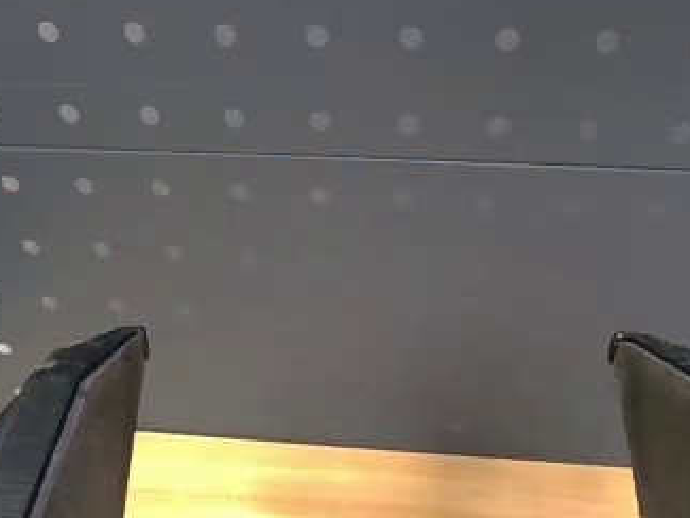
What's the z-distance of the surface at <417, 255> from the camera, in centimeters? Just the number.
25.1
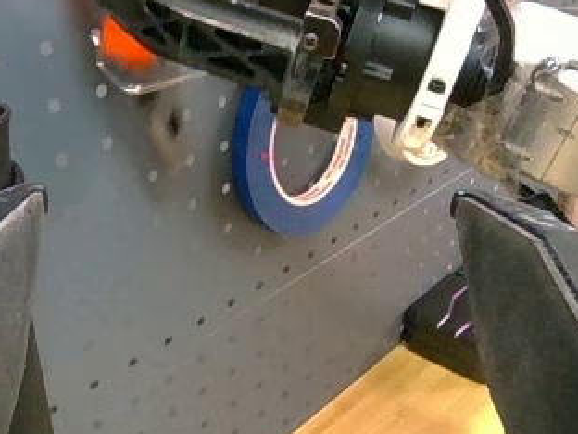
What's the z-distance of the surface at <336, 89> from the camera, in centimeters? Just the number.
26.1
